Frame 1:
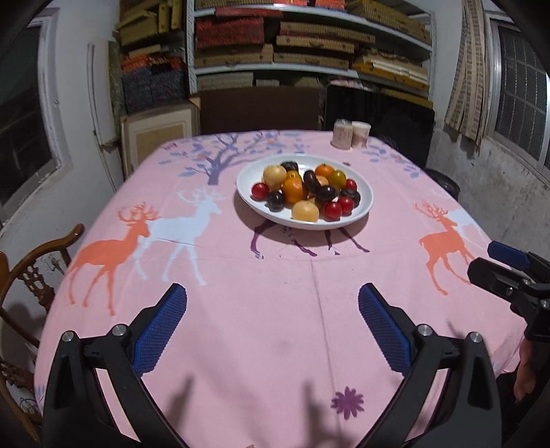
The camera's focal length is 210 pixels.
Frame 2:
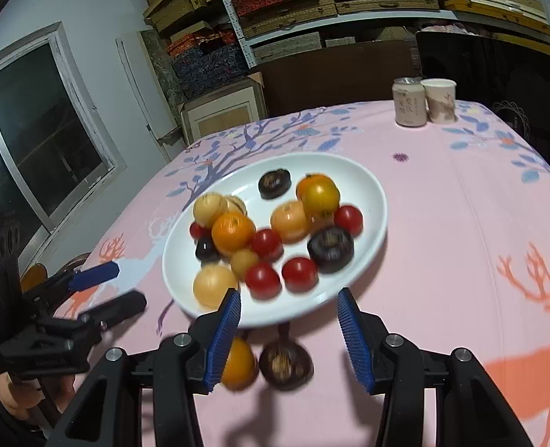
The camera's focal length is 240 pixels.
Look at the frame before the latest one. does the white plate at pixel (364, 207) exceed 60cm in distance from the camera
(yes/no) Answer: no
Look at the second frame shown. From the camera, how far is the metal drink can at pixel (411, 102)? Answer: 35.3cm
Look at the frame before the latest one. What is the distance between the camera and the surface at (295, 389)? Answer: 15.6cm
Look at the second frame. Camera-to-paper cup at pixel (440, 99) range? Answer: 33.1cm
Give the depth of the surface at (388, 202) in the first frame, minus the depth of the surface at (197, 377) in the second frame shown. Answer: 34.1cm
